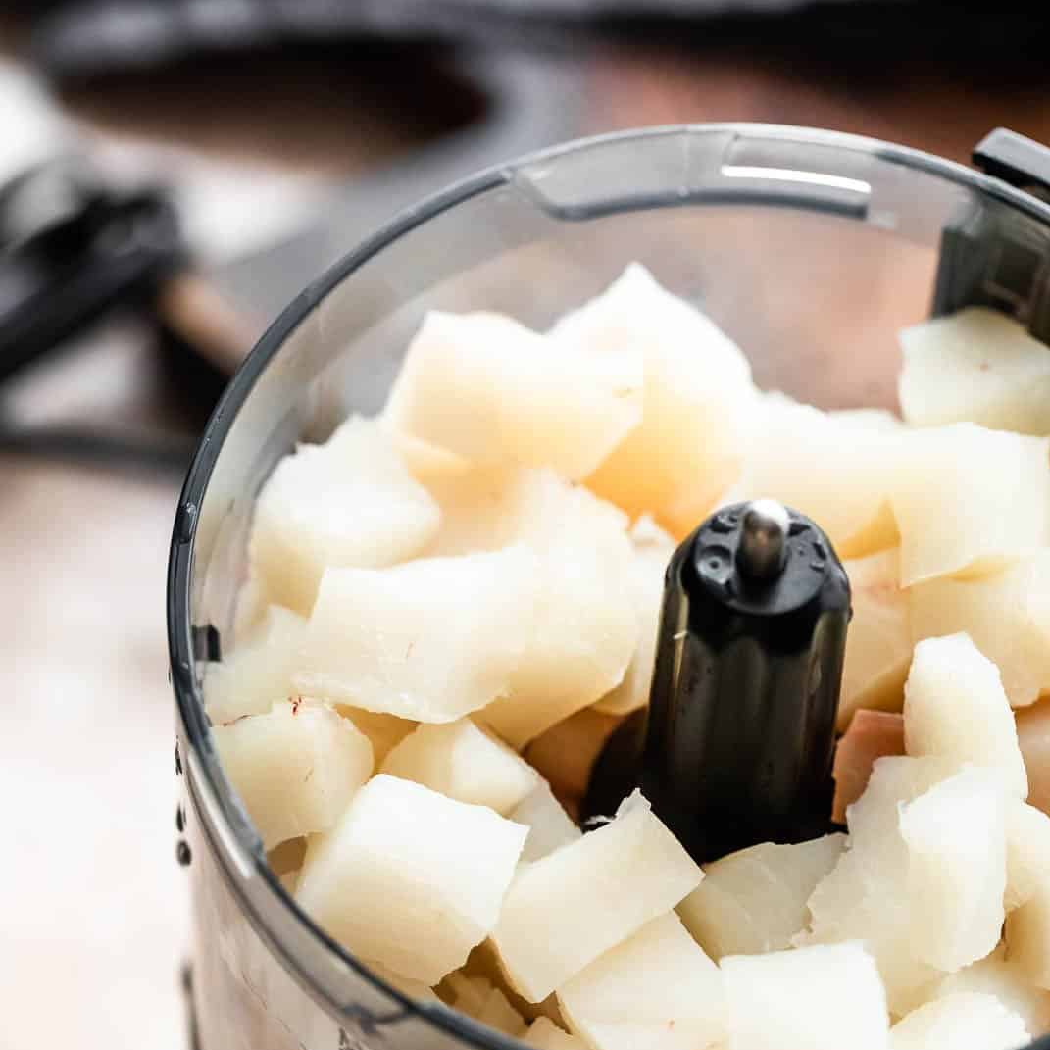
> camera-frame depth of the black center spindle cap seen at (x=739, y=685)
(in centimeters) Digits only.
41.9
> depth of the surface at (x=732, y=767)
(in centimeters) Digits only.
43.1
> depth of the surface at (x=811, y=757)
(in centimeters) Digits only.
43.2
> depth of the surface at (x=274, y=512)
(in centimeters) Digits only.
44.0
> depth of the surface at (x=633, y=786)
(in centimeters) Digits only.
45.2
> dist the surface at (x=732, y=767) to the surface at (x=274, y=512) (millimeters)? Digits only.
69
